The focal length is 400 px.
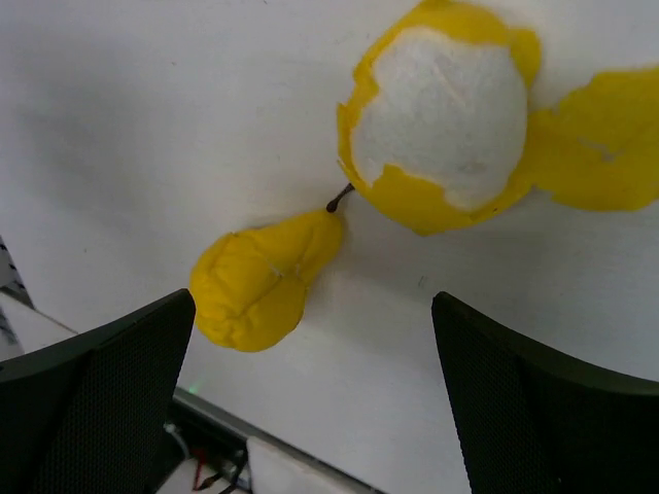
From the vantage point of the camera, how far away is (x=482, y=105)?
10.7cm

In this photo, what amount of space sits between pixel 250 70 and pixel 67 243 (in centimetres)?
27.2

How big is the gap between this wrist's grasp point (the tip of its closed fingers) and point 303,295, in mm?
60

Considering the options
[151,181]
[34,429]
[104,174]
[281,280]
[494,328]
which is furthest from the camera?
[104,174]

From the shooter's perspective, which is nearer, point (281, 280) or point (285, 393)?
point (281, 280)

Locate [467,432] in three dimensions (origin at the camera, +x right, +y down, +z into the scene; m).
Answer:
(0.038, 0.050, 0.111)

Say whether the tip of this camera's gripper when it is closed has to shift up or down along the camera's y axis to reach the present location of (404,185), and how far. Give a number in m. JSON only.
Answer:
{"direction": "up", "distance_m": 0.037}

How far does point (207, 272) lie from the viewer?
0.197m

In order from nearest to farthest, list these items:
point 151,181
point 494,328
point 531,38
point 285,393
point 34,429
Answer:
point 34,429, point 494,328, point 531,38, point 151,181, point 285,393

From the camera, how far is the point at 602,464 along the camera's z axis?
60 millimetres

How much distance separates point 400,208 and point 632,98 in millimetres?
78

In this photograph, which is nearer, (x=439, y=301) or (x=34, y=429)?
(x=34, y=429)

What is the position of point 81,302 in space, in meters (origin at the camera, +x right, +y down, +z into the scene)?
(-0.250, 0.049, 0.403)

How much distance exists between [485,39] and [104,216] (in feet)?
0.960

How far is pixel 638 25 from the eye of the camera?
0.117 m

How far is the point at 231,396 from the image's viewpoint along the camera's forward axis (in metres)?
0.351

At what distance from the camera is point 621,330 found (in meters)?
0.163

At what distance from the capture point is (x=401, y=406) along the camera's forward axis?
25.0cm

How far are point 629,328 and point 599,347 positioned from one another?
0.015 metres

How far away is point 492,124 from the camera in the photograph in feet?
0.355

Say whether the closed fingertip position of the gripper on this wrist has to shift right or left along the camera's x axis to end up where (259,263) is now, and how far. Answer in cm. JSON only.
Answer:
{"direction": "left", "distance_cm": 2.7}

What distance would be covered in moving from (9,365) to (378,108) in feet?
0.351

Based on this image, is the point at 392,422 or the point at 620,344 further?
the point at 392,422

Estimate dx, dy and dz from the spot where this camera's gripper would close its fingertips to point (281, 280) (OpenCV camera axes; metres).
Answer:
(-0.017, -0.003, 0.045)

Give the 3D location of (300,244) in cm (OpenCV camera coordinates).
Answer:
(-1.4, -0.4, 18.9)

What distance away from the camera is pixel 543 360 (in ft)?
0.271

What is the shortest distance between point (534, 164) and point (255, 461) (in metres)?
0.352
